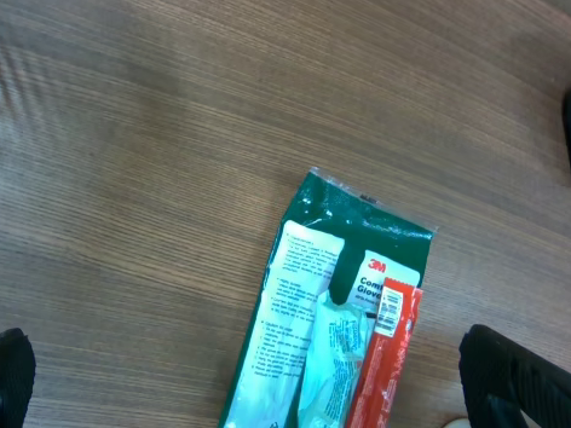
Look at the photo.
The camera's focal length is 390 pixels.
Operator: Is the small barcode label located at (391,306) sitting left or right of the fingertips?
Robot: Right!
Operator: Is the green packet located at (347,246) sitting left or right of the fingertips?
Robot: Right!
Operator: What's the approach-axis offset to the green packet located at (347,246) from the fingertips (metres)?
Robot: About 0.198 m.
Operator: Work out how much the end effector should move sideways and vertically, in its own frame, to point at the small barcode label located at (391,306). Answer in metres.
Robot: It's 0.096 m right and 0.111 m down in the gripper's frame.
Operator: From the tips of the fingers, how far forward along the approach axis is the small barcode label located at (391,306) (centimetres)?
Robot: Still 15.0 cm.
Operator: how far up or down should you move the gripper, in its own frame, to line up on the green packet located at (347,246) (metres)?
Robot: The up/down offset of the green packet located at (347,246) from the tool axis, in gripper coordinates, is 0.090 m down.
